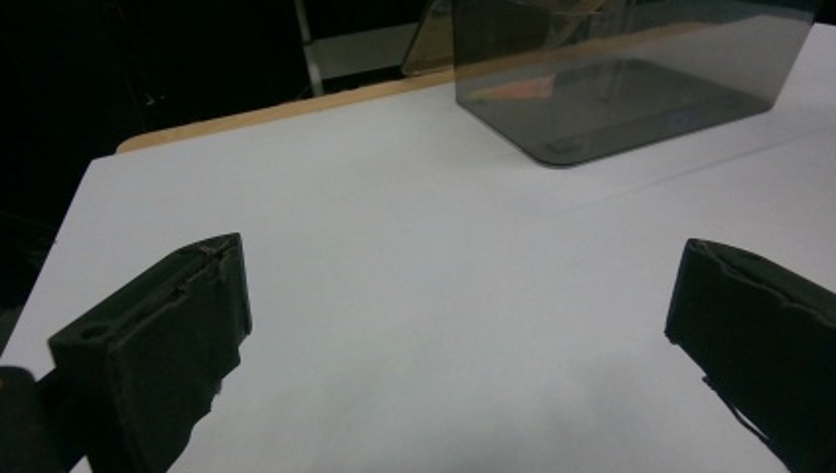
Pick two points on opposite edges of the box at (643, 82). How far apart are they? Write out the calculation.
Physical size ~ 25.5 cm
Endpoints: (456, 82), (783, 82)
Size in the image = 783 - 456 = 327 px
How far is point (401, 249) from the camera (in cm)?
24.3
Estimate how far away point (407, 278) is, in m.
0.23
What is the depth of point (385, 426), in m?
0.16
